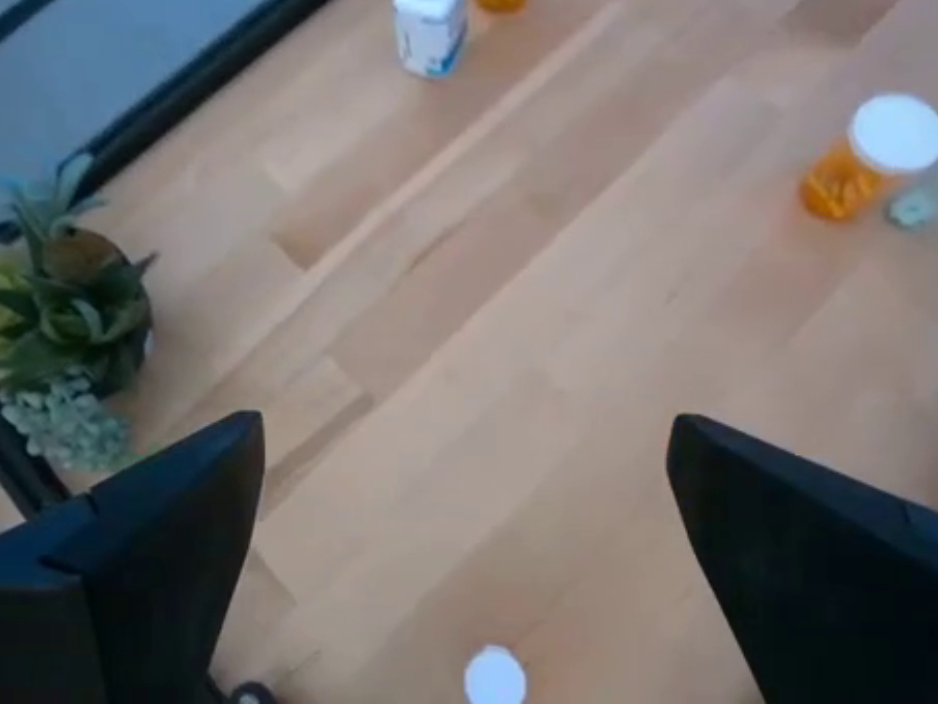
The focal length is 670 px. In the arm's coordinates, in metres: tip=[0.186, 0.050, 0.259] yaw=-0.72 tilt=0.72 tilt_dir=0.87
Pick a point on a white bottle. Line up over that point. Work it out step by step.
White bottle: pixel (446, 1)
Going straight down, the gripper lands at: (436, 552)
Error right in the picture: about 0.012 m
Error up in the picture: about 0.311 m
Picture right, in the arm's axes = (cos(yaw), sin(yaw)) = (cos(-0.72), sin(-0.72)) = (0.752, -0.659)
Picture up, in the arm's axes = (-sin(yaw), cos(yaw)) = (0.659, 0.752)
Move = error right * picture right + error up * picture up = 0.012 * (0.752, -0.659) + 0.311 * (0.659, 0.752) = (0.214, 0.226) m
Goal = tip + move = (0.186, 0.050) + (0.214, 0.226) = (0.400, 0.276) m
Distance to move = sqrt(0.214^2 + 0.226^2) = 0.311 m
Lined up before moving (within 0.02 m)? 0.311 >= 0.02, so no
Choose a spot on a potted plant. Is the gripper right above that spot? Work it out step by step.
Potted plant: pixel (36, 319)
Going straight down, the gripper lands at: (436, 552)
Error right in the picture: about -0.193 m
Error up in the picture: about 0.103 m
Picture right, in the arm's axes = (cos(yaw), sin(yaw)) = (cos(-0.72), sin(-0.72)) = (0.752, -0.659)
Picture up, in the arm's axes = (-sin(yaw), cos(yaw)) = (0.659, 0.752)
Move = error right * picture right + error up * picture up = -0.193 * (0.752, -0.659) + 0.103 * (0.659, 0.752) = (-0.077, 0.205) m
Goal = tip + move = (0.186, 0.050) + (-0.077, 0.205) = (0.109, 0.255) m
Distance to move = sqrt((-0.077)^2 + 0.205^2) = 0.219 m
Lined up (within 0.02 m)? 0.219 >= 0.02, so no
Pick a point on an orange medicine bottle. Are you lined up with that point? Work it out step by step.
Orange medicine bottle: pixel (891, 145)
Going straight down, the gripper lands at: (436, 552)
Error right in the picture: about 0.240 m
Error up in the picture: about 0.195 m
Picture right, in the arm's axes = (cos(yaw), sin(yaw)) = (cos(-0.72), sin(-0.72)) = (0.752, -0.659)
Picture up, in the arm's axes = (-sin(yaw), cos(yaw)) = (0.659, 0.752)
Move = error right * picture right + error up * picture up = 0.240 * (0.752, -0.659) + 0.195 * (0.659, 0.752) = (0.309, -0.012) m
Goal = tip + move = (0.186, 0.050) + (0.309, -0.012) = (0.495, 0.038) m
Distance to move = sqrt(0.309^2 + (-0.012)^2) = 0.309 m
Lined up (within 0.02 m)? 0.309 >= 0.02, so no
